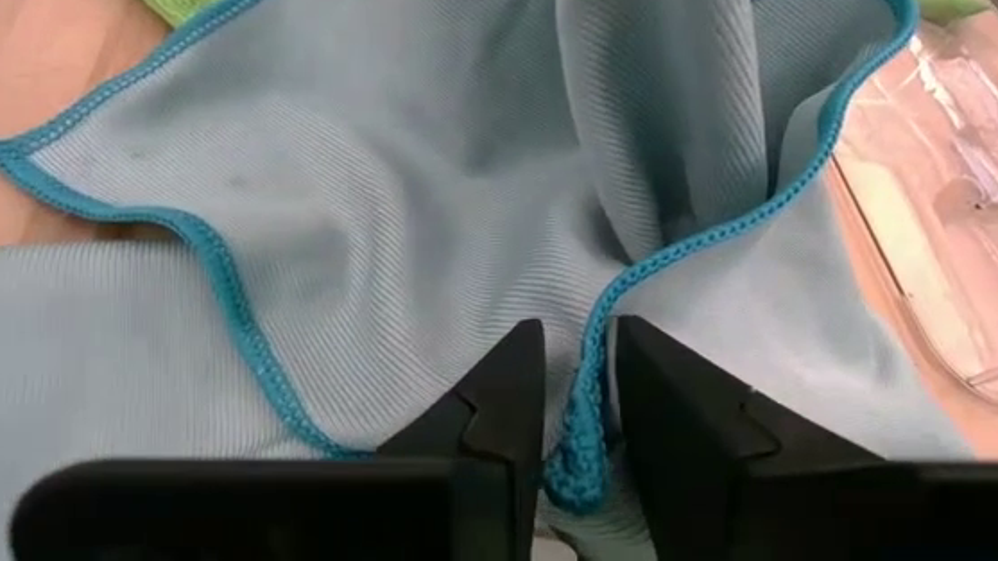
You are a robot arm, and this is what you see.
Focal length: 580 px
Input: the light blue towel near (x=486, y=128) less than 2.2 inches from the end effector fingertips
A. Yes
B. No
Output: B
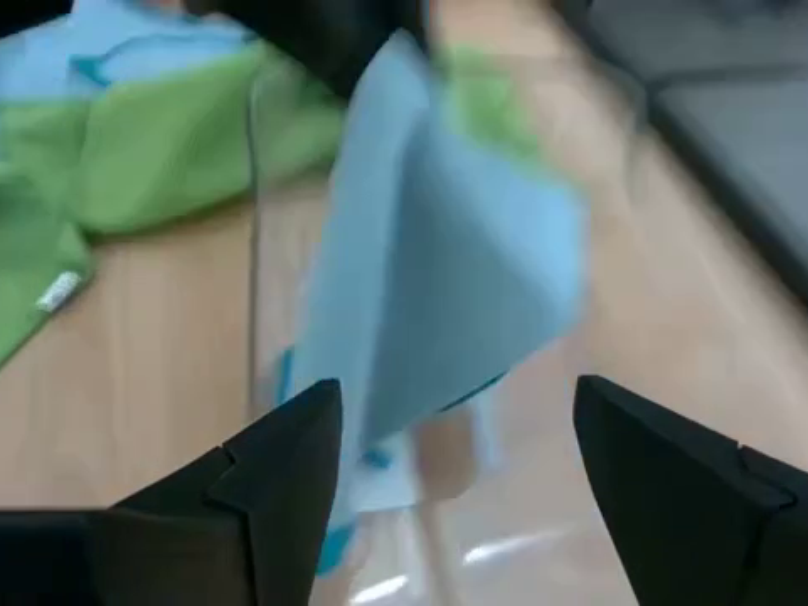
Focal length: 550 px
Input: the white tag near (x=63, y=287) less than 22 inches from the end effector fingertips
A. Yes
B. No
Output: A
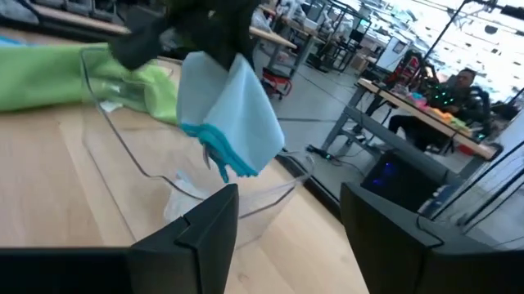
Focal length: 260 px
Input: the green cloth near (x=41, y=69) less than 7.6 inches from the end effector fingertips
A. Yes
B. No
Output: B
